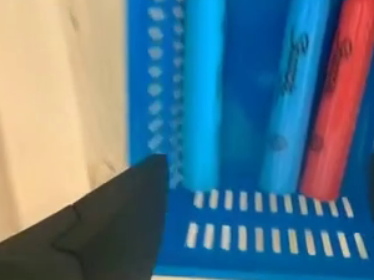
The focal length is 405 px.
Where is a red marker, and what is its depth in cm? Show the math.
Position in the image: (348, 55)
Edge pixels: (331, 55), (370, 64)
Size in pixels = √((370 − 331)² + (64 − 55)²) = 40 px
True size ≈ 1.7 cm
Distance = focal length × true size ÷ size in pixels = 405 × 1.7 ÷ 40 = 17.2 cm
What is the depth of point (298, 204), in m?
0.190
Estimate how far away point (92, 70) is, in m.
0.196
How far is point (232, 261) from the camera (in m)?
0.158
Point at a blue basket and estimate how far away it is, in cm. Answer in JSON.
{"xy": [317, 253], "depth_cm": 16.4}
